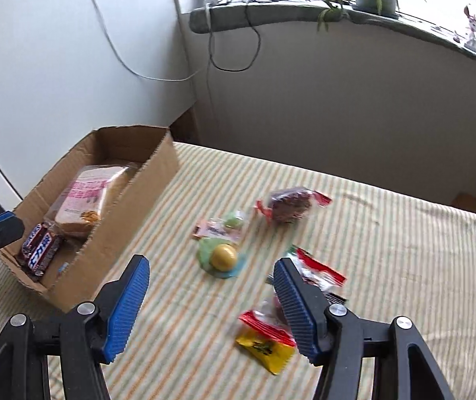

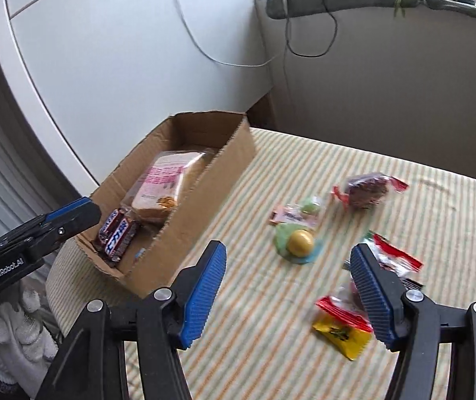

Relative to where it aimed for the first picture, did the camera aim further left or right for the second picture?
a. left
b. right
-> a
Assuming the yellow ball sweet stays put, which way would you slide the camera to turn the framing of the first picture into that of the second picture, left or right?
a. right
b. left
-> b
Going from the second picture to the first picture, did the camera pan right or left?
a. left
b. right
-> b
